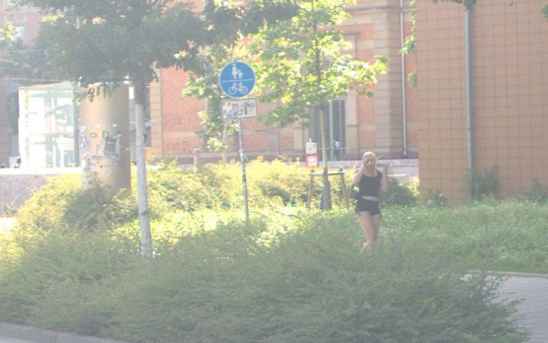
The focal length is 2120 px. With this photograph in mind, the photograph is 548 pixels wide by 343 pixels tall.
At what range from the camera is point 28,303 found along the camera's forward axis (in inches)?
853

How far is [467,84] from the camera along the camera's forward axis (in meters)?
43.2

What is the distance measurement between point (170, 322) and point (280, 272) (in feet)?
4.82

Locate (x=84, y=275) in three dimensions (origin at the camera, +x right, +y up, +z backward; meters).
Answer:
(-1.90, -1.04, -21.38)

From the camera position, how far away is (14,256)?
76.4 ft

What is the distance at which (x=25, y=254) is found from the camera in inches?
914

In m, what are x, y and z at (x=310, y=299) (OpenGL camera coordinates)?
(0.29, -1.01, -16.88)

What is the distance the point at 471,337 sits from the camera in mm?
15962

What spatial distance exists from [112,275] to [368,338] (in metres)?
6.30

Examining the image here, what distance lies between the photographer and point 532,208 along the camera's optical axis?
116 ft

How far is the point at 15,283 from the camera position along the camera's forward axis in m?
22.1

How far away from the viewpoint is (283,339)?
16.3 m

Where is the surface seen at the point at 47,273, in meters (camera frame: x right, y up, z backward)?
(-2.31, -1.04, -21.76)

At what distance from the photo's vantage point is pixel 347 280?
16.4 metres
